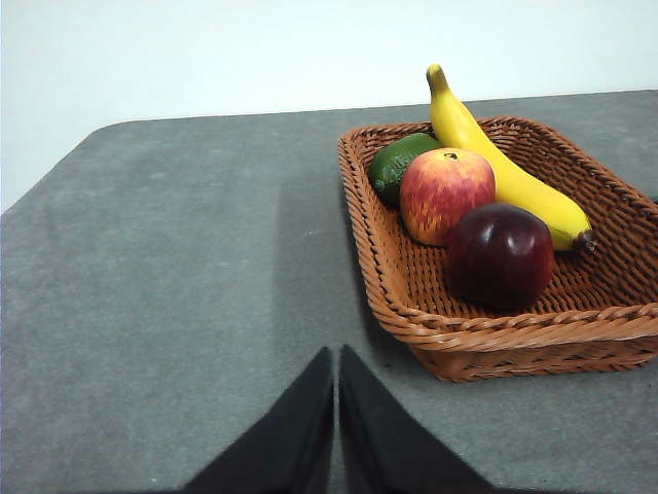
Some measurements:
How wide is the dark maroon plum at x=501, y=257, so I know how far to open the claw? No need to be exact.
about 0.06 meters
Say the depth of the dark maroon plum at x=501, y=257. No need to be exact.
about 0.27 meters
